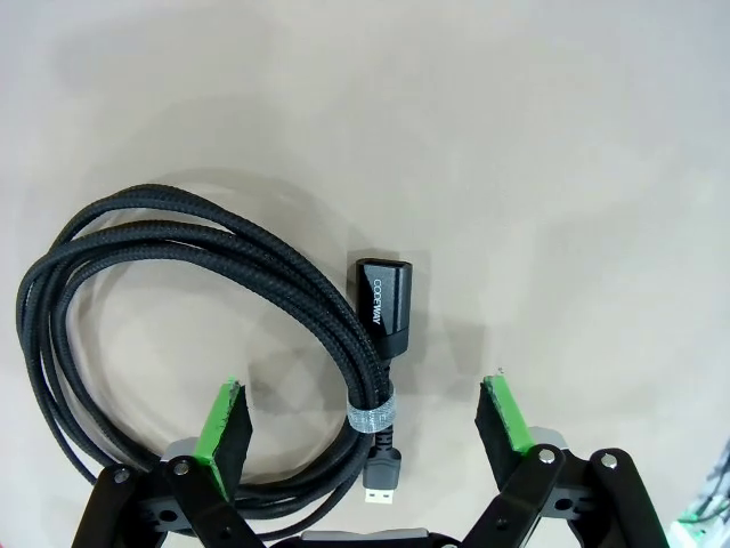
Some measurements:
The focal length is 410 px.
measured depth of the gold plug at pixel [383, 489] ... 0.16 metres
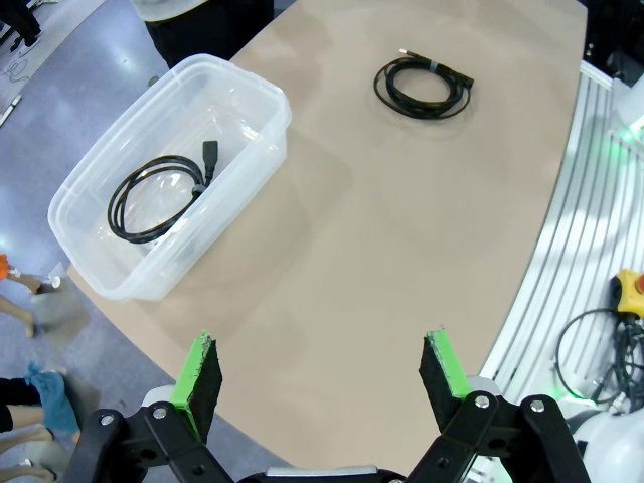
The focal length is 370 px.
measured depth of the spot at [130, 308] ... 0.47 metres
